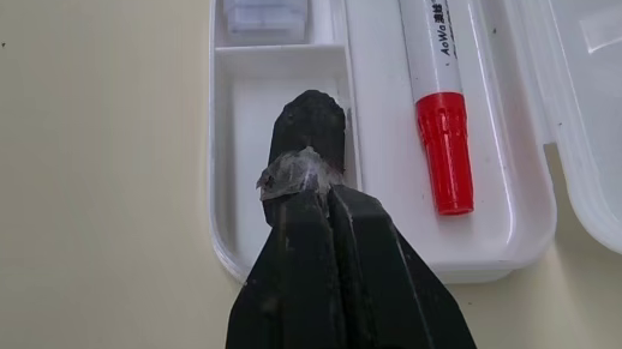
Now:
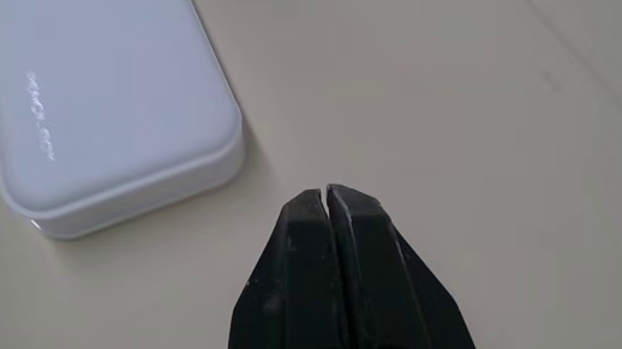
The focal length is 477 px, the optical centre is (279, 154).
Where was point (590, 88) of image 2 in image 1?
out of view
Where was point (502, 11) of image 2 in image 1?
out of view
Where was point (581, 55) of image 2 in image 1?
out of view
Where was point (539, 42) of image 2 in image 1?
out of view
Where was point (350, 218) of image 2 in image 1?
on the gripper
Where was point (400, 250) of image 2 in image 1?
on the gripper
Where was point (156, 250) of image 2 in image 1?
hidden
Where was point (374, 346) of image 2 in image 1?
on the gripper
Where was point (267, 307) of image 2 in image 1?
on the gripper
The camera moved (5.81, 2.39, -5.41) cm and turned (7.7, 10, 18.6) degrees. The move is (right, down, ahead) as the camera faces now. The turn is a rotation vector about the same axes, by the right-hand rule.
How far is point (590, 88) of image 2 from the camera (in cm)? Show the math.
In image 1: out of view, so can't triangulate
Depth ≈ 22.1 cm
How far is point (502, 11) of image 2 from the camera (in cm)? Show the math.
In image 1: out of view, so can't triangulate
Depth ≈ 23.9 cm
